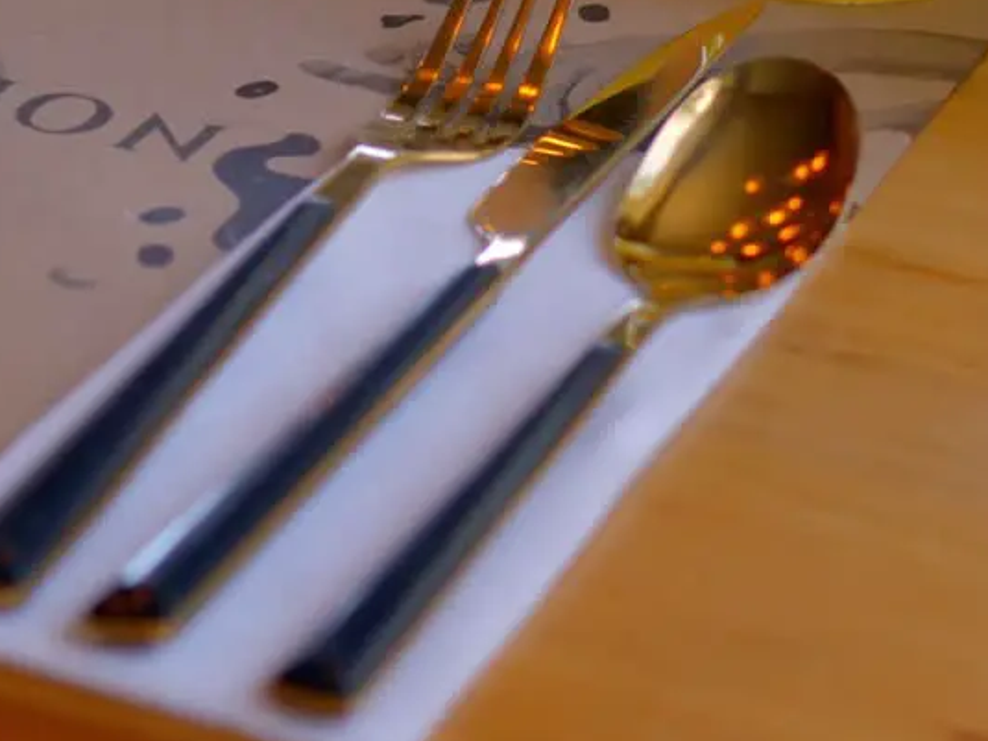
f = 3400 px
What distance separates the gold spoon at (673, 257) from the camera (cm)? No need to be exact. Roughly 65 cm
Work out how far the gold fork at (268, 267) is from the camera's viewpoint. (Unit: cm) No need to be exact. Roughly 64 cm
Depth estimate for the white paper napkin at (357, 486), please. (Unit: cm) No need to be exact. Roughly 59 cm
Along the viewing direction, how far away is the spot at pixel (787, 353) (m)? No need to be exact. Roughly 0.63 m
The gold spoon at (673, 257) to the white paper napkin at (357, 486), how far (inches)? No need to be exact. Roughly 4 in
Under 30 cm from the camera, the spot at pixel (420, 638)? Nope
